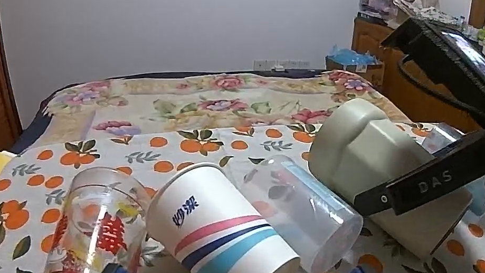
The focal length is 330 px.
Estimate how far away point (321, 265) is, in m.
0.22
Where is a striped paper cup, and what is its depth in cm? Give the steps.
Pixel: (206, 225)
Opposite edges: (190, 270), (253, 207)
Size in the image = sqrt((253 - 190)**2 + (270 - 207)**2) = 89 px
Physical size ~ 5.4 cm
Distance = focal length * physical size / size in the image = 330 * 5.4 / 89 = 20.0 cm
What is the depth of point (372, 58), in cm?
190.5
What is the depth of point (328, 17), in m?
2.08
